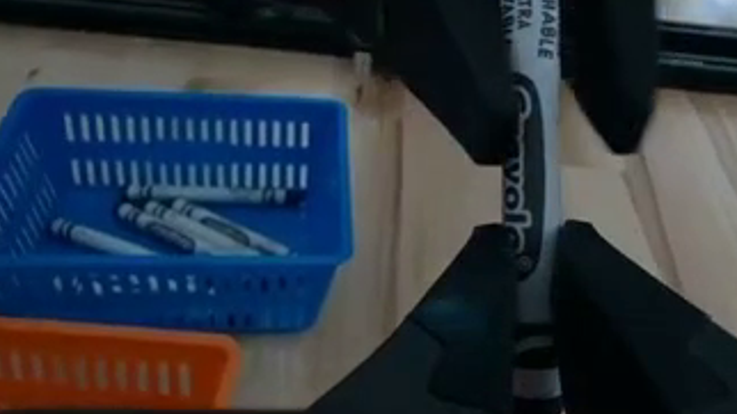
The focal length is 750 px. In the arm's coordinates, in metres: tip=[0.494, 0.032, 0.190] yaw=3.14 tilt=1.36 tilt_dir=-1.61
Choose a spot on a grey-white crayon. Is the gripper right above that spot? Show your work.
Grey-white crayon: at (527, 115)
Going straight down, the gripper lands at: (527, 254)
Offset right in the picture ≈ -0.004 m
Offset up in the picture ≈ 0.004 m
Picture right, in the arm's axes = (cos(yaw), sin(yaw)) = (cos(3.14), sin(3.14)) = (-1.000, 0.002)
Picture up, in the arm's axes = (-sin(yaw), cos(yaw)) = (-0.002, -1.000)
Move = offset right × picture right + offset up × picture up = -0.004 × (-1.000, 0.002) + 0.004 × (-0.002, -1.000) = (0.004, -0.004) m
New position = tip + move = (0.494, 0.032) + (0.004, -0.004) = (0.498, 0.028) m
Distance to move = √(0.004² + (-0.004)²) = 0.006 m
Lined up (within 0.02 m)? 0.006 < 0.02, so yes
